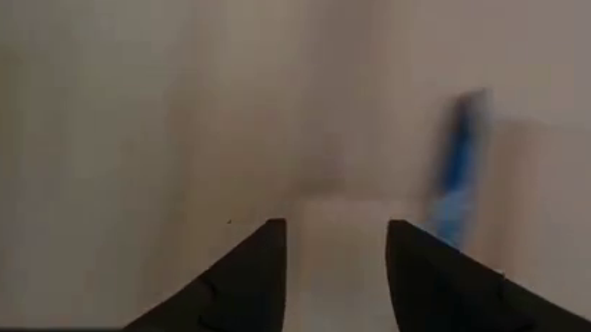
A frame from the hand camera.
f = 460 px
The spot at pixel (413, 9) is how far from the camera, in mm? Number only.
119
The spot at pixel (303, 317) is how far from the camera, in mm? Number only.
119
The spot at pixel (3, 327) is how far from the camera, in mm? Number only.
108
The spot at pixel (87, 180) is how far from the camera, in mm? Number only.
109
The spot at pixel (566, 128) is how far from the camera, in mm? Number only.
128
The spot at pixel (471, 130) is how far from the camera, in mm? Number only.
124
